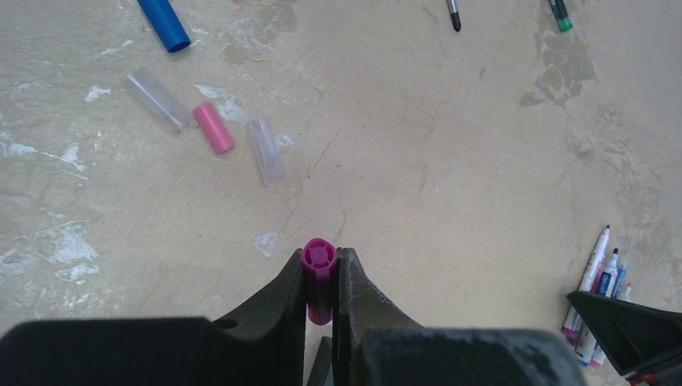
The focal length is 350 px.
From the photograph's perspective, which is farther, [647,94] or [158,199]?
[647,94]

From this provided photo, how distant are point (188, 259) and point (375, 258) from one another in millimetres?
137

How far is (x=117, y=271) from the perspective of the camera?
20.5cm

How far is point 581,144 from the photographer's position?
1.200 ft

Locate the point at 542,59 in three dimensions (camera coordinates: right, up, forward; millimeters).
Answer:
(190, 132, 331)

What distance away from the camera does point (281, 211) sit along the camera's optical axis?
242 millimetres

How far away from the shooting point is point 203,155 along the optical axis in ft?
0.717

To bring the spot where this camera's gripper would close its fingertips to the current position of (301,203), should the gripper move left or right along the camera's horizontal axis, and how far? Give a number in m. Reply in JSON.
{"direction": "left", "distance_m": 0.024}

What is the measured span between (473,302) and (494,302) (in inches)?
1.05

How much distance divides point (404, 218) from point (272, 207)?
0.109 metres

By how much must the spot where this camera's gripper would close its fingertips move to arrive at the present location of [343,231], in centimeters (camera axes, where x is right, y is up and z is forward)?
(0.5, -0.2, 11.4)

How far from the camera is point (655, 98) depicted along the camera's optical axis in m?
0.412

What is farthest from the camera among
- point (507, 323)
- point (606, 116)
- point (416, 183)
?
point (606, 116)

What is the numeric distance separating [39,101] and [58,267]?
0.092m

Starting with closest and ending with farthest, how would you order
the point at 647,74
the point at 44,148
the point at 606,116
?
the point at 44,148
the point at 606,116
the point at 647,74

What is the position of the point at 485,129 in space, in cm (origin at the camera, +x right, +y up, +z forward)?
(12.5, 6.0, 31.0)

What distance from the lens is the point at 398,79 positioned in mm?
270

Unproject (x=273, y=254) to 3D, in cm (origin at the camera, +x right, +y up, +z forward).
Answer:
(-5.1, -4.1, 24.3)

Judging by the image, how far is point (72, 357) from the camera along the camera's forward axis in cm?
3.2

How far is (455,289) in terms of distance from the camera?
0.313 meters

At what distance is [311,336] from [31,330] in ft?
0.800

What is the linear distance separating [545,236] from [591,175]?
0.093m

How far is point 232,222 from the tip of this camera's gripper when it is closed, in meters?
0.106

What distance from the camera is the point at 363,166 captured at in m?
0.264

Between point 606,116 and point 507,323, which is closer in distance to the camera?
point 507,323

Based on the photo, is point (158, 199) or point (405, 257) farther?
point (405, 257)

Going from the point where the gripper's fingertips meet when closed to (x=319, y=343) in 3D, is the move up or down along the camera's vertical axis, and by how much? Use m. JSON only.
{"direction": "down", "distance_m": 0.088}
